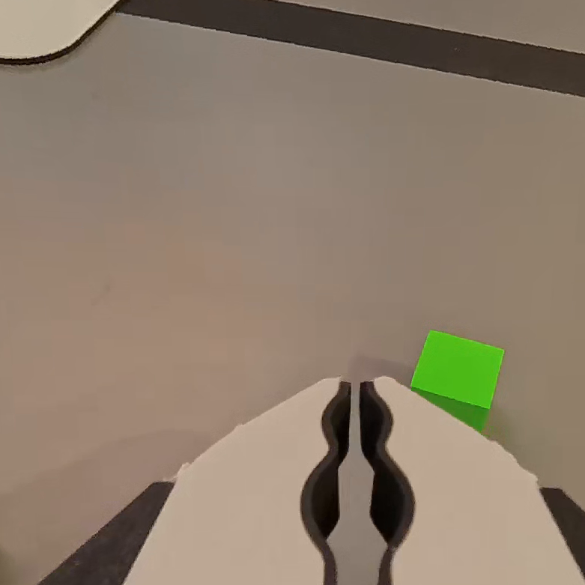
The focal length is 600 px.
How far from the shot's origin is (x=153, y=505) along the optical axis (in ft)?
0.286

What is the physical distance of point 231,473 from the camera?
9.3 cm

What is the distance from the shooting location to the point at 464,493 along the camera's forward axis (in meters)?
0.085

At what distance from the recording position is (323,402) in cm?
11.2

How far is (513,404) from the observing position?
203mm

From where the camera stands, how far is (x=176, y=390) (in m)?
0.216

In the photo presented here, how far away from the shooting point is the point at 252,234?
0.275 meters
